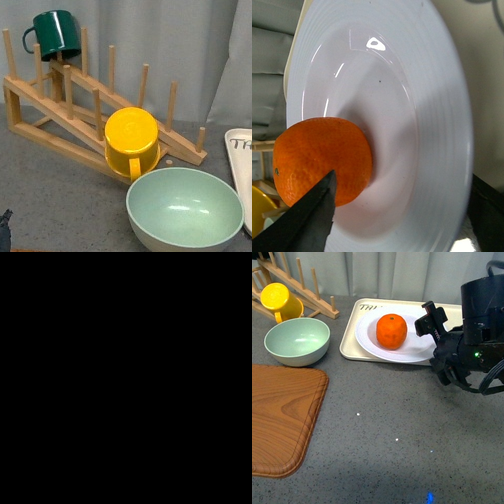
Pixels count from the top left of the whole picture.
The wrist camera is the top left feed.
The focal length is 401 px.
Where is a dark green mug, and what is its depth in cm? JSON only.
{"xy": [56, 34], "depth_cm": 66.3}
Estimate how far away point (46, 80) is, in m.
0.70
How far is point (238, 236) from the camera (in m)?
0.51
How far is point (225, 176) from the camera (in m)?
0.62
